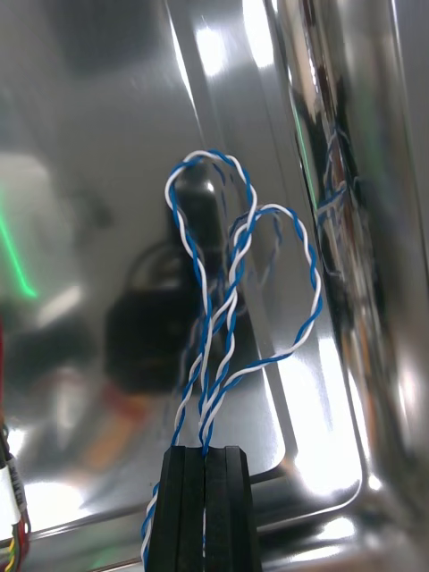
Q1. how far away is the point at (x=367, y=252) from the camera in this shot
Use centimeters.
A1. 11.4 centimeters

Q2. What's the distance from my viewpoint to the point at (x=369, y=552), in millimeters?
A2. 133 millimeters

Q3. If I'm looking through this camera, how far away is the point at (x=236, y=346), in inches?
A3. 5.0 inches

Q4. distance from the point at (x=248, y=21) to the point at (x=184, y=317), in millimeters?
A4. 95 millimeters

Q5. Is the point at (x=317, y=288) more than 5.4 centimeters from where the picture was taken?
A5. yes

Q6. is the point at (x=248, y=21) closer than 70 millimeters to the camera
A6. no

